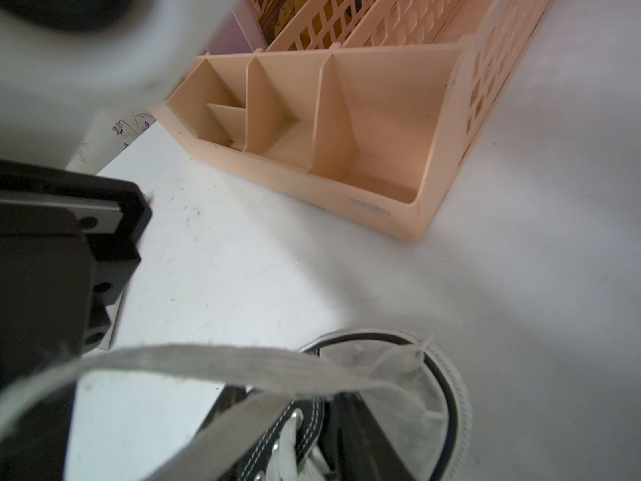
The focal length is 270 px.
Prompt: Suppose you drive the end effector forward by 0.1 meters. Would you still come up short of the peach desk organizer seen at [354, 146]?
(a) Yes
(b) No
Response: (a)

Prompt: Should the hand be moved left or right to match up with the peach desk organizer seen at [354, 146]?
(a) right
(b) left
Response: (a)

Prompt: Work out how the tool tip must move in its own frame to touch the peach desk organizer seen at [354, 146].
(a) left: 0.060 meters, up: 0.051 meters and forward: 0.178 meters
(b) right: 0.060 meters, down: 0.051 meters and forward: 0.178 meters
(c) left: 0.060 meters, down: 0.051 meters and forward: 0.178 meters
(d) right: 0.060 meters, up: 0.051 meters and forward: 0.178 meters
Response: (d)

